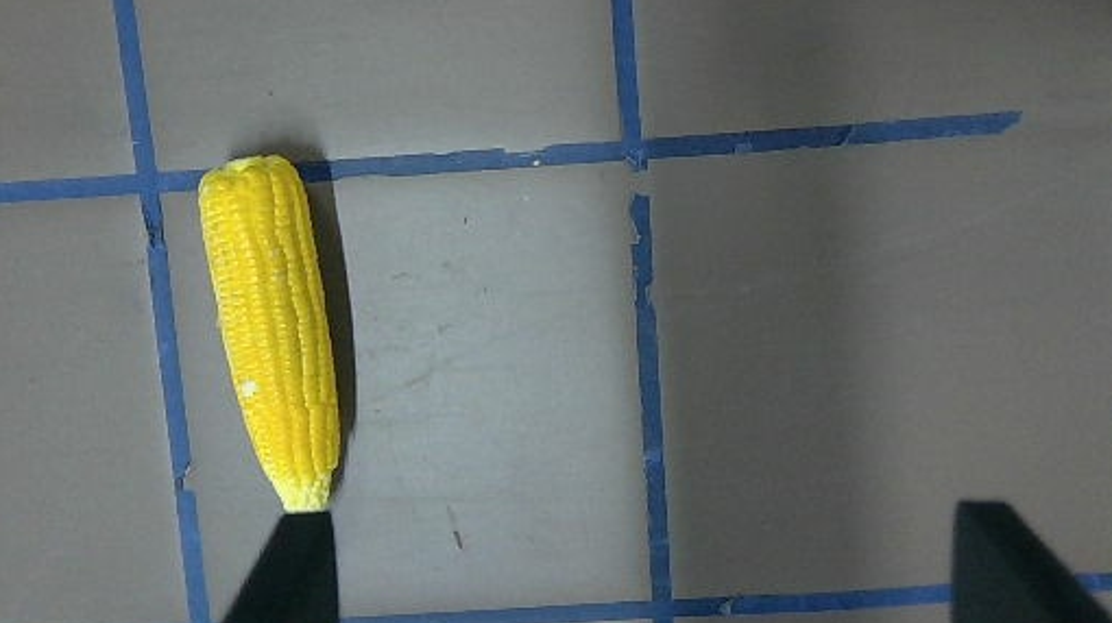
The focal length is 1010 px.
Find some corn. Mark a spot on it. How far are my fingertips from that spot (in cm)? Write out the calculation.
Where the fingertips would meet: at (636, 531), depth ≈ 16.0 cm
Corn: at (262, 262), depth ≈ 46.6 cm
Ahead = object depth − fingertip depth = 46.6 − 16.0 = 30.6 cm
Right of the fingertips ≈ -14.8 cm
Down from the fingertips ≈ -1.5 cm
Distance = √(ahead² + right² + down²) = √(30.6² + (-14.8)² + (-1.5)²) = 34.0 cm
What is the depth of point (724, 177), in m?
0.50
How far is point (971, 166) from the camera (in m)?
0.49
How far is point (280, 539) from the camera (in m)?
0.14
